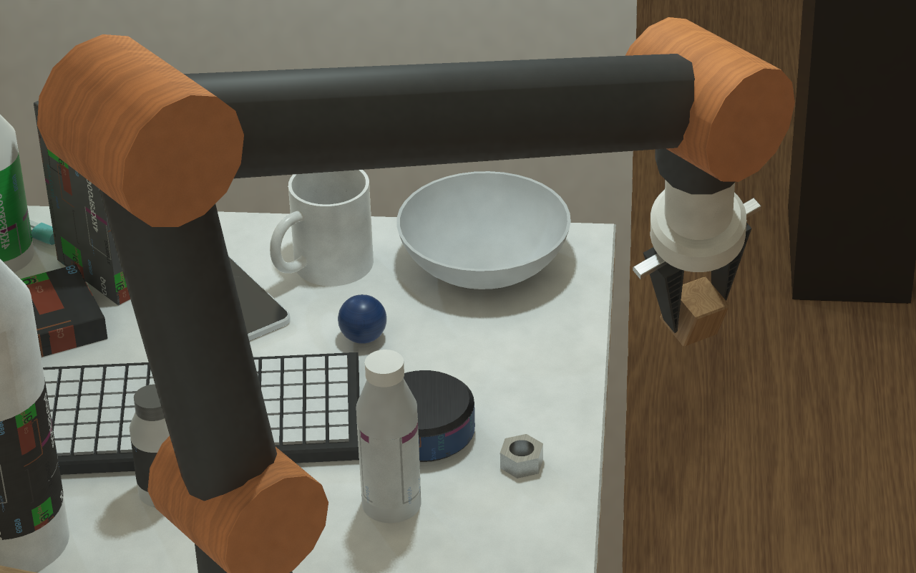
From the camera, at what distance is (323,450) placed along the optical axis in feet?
6.30

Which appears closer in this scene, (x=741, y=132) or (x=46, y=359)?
(x=741, y=132)

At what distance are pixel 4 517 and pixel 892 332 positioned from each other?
1.86 meters

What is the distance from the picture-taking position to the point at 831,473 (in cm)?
313.4

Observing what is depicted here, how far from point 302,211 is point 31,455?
41.3cm

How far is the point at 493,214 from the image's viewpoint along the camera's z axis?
218.2 centimetres

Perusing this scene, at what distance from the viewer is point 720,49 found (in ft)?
5.33

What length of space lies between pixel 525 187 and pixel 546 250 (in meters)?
0.07

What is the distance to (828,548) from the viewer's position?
118.80 inches

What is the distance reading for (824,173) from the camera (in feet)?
10.85

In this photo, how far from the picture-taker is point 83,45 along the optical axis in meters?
1.41

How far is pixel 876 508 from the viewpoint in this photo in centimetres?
307.7

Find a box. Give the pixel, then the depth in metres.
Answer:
(64, 311), 2.061 metres

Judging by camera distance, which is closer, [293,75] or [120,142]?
[120,142]

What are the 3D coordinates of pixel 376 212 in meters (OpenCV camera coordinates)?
(-0.091, -0.082, 2.606)

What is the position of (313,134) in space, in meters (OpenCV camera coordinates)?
(-0.089, -0.094, 1.445)

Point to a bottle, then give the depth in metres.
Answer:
(388, 440), 1.816 metres

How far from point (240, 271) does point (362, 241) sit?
0.381 feet

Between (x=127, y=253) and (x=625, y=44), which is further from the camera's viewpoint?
(x=625, y=44)
